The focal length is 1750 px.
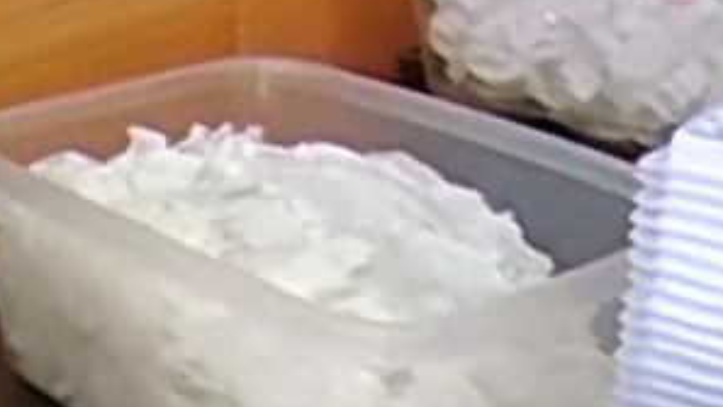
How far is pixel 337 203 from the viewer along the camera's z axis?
592 millimetres

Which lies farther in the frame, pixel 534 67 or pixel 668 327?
pixel 534 67

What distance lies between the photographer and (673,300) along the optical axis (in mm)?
455

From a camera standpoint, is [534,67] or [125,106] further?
[534,67]

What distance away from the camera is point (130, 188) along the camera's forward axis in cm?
60.9

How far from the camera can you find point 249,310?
0.495 metres

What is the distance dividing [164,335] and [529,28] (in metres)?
0.371

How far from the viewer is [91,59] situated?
0.819 m

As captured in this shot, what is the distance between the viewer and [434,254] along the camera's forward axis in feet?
1.889

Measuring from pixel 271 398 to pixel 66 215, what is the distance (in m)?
0.100

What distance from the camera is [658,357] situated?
0.463 meters

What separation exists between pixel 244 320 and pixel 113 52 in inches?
13.81

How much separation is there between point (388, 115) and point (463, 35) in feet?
0.754

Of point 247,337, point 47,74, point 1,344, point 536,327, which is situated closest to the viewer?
point 247,337

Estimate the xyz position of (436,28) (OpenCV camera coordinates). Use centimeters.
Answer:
(3.8, -8.8, 88.5)

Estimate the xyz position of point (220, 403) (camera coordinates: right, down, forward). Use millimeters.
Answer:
(-43, 60, 525)

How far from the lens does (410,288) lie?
1.802 ft

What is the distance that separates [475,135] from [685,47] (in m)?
0.219

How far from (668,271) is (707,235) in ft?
0.047

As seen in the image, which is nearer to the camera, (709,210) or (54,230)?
(709,210)

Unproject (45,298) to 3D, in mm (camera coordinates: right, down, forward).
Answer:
(-107, 32, 585)

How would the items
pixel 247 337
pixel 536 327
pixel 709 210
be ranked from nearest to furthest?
pixel 709 210 → pixel 247 337 → pixel 536 327

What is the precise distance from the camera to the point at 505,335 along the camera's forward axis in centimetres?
55.1
